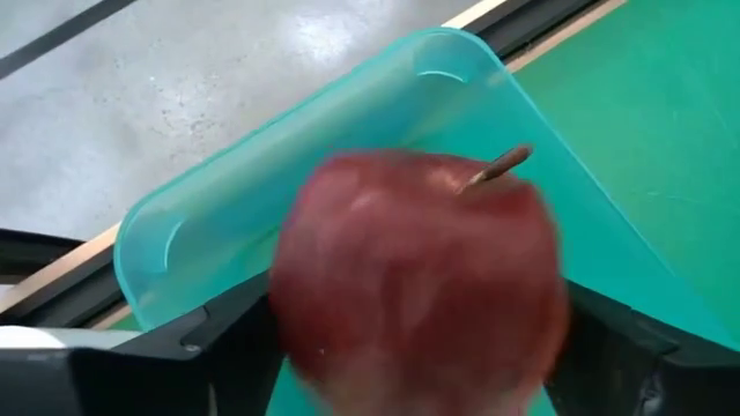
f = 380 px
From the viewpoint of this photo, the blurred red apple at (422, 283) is 7.3 centimetres away.
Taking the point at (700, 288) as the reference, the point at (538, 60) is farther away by 2.9 centimetres.
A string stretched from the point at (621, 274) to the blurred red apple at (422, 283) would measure 13.0 centimetres.
